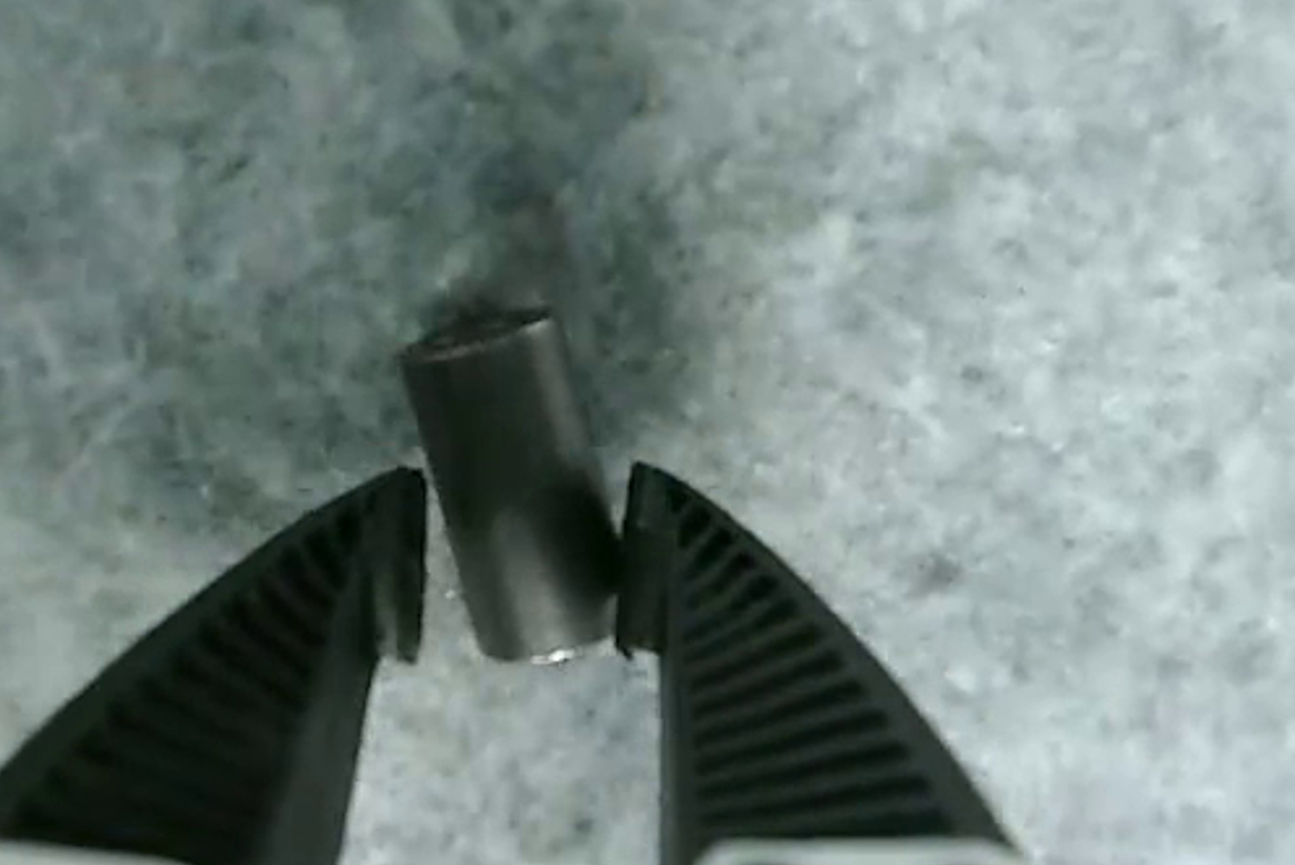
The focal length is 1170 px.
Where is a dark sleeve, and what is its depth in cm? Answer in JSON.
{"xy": [502, 469], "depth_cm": 11.1}
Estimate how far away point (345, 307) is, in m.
0.126
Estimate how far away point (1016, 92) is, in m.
0.141
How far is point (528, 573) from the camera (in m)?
0.113
